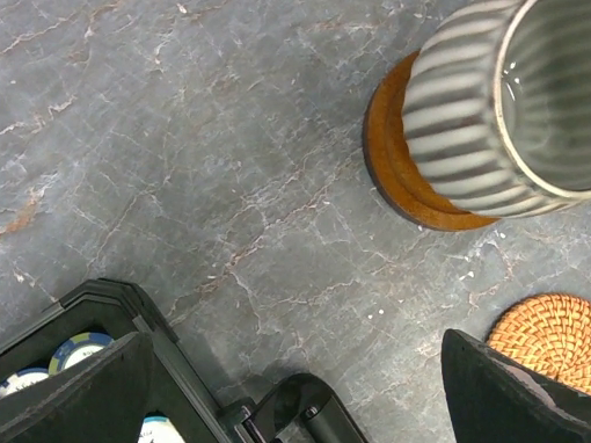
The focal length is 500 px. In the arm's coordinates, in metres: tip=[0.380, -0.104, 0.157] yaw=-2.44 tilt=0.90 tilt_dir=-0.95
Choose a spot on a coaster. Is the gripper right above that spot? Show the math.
Coaster: pixel (554, 333)
Going straight down, the gripper lands at: (273, 313)
Gap right in the picture ≈ 0.174 m
Gap up in the picture ≈ -0.015 m
Picture right, in the arm's axes = (cos(yaw), sin(yaw)) = (cos(-2.44), sin(-2.44)) = (-0.764, -0.645)
Picture up, in the arm's axes = (-sin(yaw), cos(yaw)) = (0.645, -0.764)
Move = gap right · picture right + gap up · picture up = 0.174 · (-0.764, -0.645) + (-0.015) · (0.645, -0.764) = (-0.143, -0.101) m
Target = tip + move = (0.380, -0.104) + (-0.143, -0.101) = (0.237, -0.205) m
Length of the move = √((-0.143)² + (-0.101)²) = 0.175 m
Lined up (within 0.02 m)? 0.175 ≥ 0.02, so no
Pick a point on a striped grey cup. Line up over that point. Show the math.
Striped grey cup: pixel (533, 107)
Going straight down, the gripper lands at: (273, 313)
Gap right in the picture ≈ 0.134 m
Gap up in the picture ≈ 0.108 m
Picture right, in the arm's axes = (cos(yaw), sin(yaw)) = (cos(-2.44), sin(-2.44)) = (-0.764, -0.645)
Picture up, in the arm's axes = (-sin(yaw), cos(yaw)) = (0.645, -0.764)
Move = gap right · picture right + gap up · picture up = 0.134 · (-0.764, -0.645) + 0.108 · (0.645, -0.764) = (-0.033, -0.169) m
Target = tip + move = (0.380, -0.104) + (-0.033, -0.169) = (0.347, -0.273) m
Length of the move = √((-0.033)² + (-0.169)²) = 0.172 m
Already lined up (within 0.02 m)? 0.172 ≥ 0.02, so no
